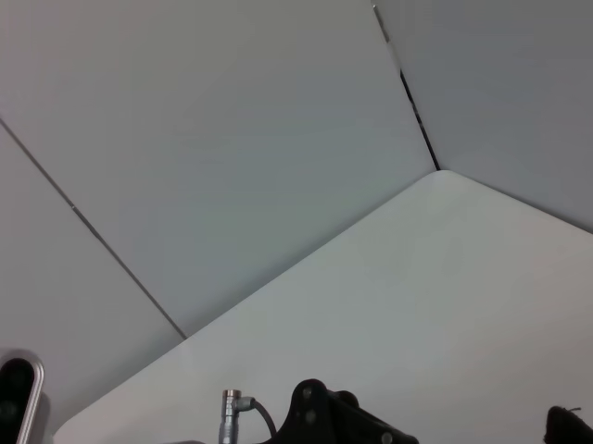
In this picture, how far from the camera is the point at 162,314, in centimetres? 68.8 cm
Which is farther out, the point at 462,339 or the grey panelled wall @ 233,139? The grey panelled wall @ 233,139
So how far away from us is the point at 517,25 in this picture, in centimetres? 46.0 cm
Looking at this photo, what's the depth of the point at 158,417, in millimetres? 612 mm
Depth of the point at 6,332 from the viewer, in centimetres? 62.1 cm
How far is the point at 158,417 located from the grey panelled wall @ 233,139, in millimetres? 317 mm
